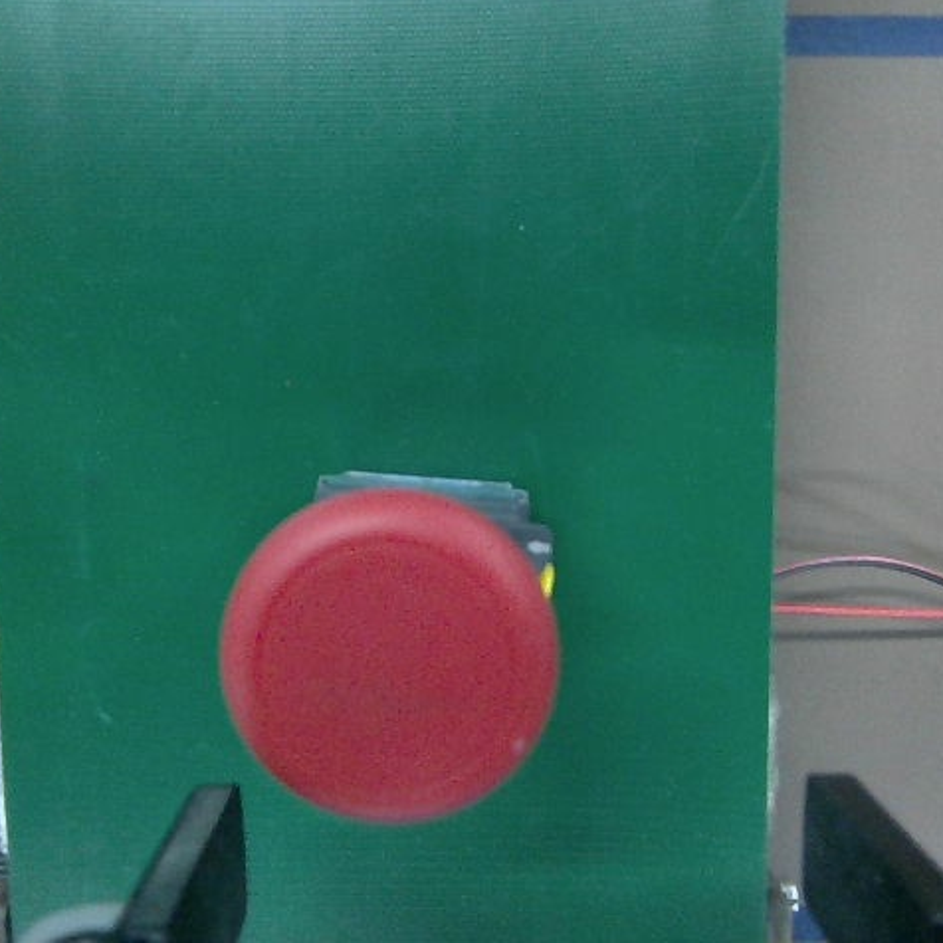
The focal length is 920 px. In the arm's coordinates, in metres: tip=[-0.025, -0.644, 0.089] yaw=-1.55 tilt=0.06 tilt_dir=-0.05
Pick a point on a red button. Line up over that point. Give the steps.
Red button: pixel (391, 646)
Going straight down, the gripper lands at: (511, 761)
Error right in the picture ≈ -0.019 m
Error up in the picture ≈ 0.033 m
Picture right, in the arm's axes = (cos(yaw), sin(yaw)) = (cos(-1.55), sin(-1.55)) = (0.021, -1.000)
Picture up, in the arm's axes = (-sin(yaw), cos(yaw)) = (1.000, 0.021)
Move = error right × picture right + error up × picture up = -0.019 × (0.021, -1.000) + 0.033 × (1.000, 0.021) = (0.033, 0.020) m
Target = tip + move = (-0.025, -0.644) + (0.033, 0.020) = (0.008, -0.624) m
Length of the move = √(0.033² + 0.020²) = 0.039 m
Lined up before moving (within 0.02 m)? 0.039 ≥ 0.02, so no
